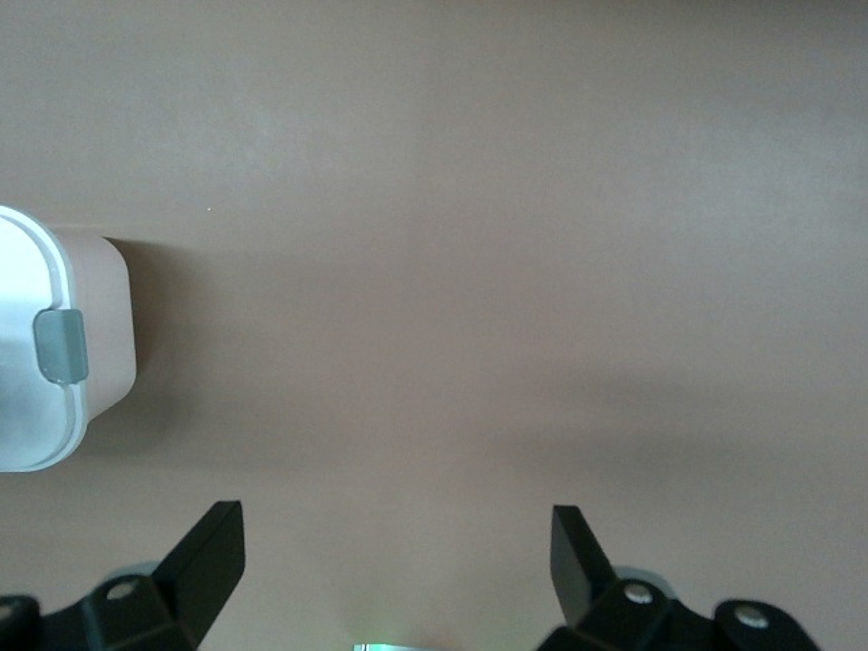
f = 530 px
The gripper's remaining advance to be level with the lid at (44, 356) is 28.0 centimetres.
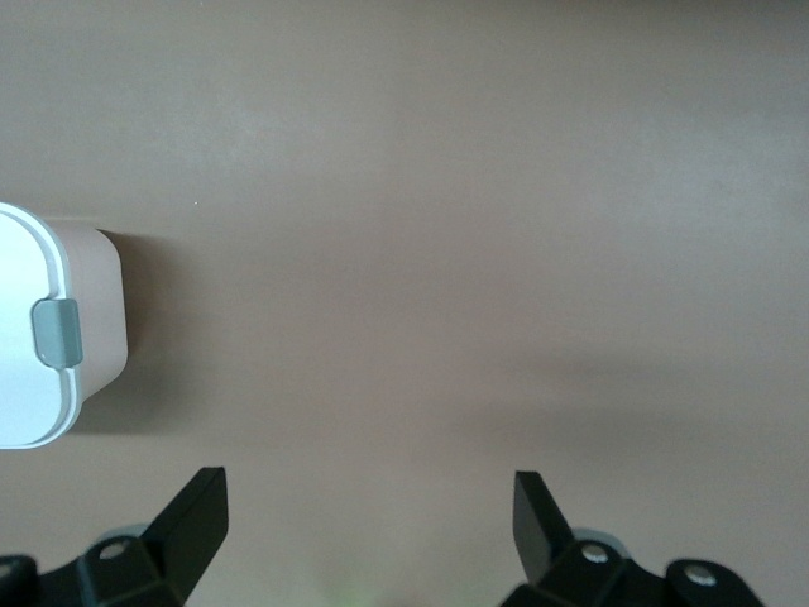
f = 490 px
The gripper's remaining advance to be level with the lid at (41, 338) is 27.9 centimetres.
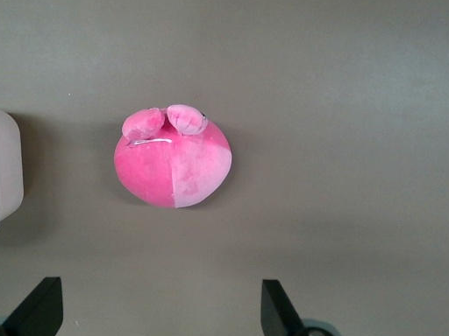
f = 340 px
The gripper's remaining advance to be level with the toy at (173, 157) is 32.5 centimetres.
